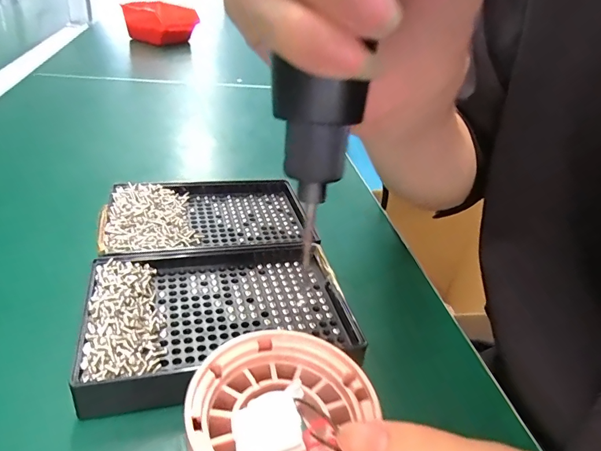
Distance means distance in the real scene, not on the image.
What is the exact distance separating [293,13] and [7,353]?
17.57 inches

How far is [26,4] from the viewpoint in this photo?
1637mm

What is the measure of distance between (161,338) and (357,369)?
4.07 inches

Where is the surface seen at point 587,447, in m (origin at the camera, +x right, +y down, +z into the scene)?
(0.160, 0.124, 0.238)

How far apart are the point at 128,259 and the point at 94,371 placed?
0.078 m

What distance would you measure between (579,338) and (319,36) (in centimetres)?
26.2

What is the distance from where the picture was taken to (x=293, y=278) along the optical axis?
0.257 m

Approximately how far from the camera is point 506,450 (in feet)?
0.359

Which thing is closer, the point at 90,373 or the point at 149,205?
the point at 90,373

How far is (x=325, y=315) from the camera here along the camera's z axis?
0.233 metres

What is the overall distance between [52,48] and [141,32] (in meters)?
0.163

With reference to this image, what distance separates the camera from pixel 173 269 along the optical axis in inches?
9.80

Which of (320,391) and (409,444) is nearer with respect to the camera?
(409,444)

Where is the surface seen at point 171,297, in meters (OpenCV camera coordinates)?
(-0.072, 0.040, 0.229)

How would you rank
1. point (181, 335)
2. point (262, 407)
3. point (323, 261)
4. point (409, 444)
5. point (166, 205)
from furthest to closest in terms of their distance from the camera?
point (166, 205), point (323, 261), point (181, 335), point (262, 407), point (409, 444)

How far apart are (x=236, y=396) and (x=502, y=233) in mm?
235

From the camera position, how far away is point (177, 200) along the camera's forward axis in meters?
0.309

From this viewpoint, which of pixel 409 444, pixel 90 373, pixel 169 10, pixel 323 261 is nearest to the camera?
pixel 409 444

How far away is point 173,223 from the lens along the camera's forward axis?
0.921ft

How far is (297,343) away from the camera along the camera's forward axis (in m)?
0.159

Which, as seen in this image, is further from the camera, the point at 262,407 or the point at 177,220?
the point at 177,220

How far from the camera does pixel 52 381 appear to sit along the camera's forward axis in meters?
0.425

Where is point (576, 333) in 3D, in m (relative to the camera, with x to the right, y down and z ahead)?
(0.173, 0.068, 0.271)
